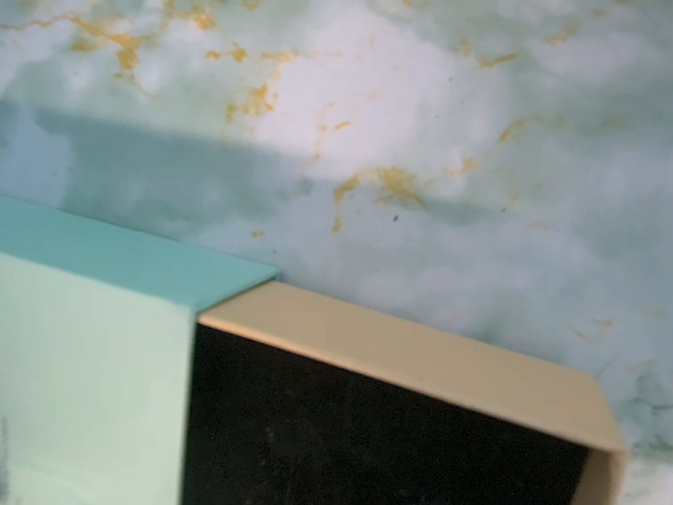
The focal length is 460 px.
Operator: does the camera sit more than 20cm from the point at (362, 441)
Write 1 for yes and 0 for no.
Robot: 0
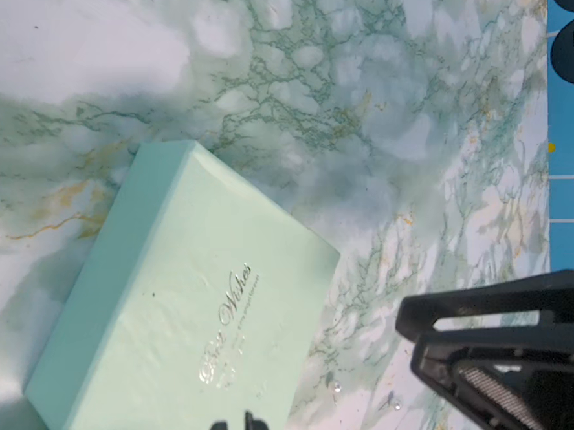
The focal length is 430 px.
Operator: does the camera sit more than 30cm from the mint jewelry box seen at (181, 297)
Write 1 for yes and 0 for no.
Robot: 0
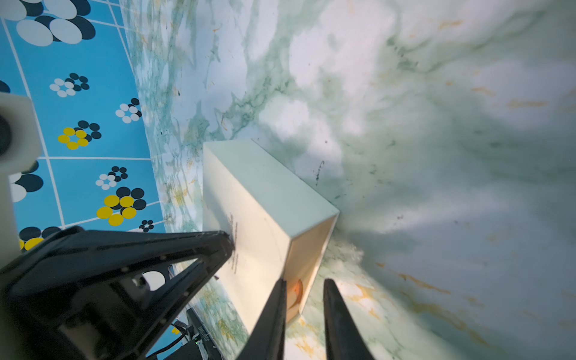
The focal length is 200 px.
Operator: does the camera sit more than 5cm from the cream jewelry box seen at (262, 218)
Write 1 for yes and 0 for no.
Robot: 1
